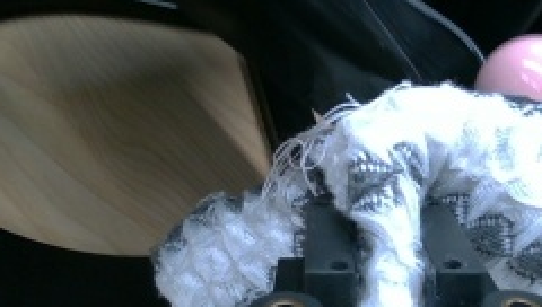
From the viewpoint of this photo, the spot at pixel (152, 14) is 341 mm away.
Measured from the camera, the spot at pixel (220, 98) is 304 mm away.
For the spot at pixel (168, 195) versus the spot at pixel (100, 12), closer to the camera is the spot at pixel (168, 195).
The depth of the spot at pixel (443, 272) is 73 mm.
